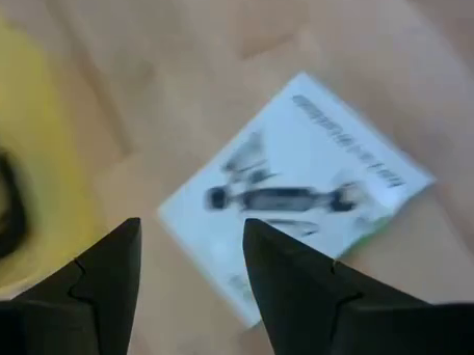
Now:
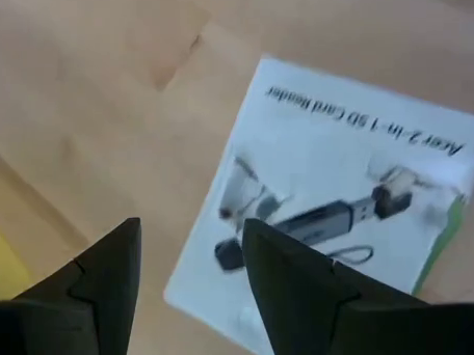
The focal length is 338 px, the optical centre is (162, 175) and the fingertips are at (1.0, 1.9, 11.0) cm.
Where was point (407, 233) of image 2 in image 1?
[343, 226]
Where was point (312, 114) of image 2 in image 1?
[313, 125]
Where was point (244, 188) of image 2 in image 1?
[249, 155]
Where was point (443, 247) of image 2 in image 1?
[362, 243]
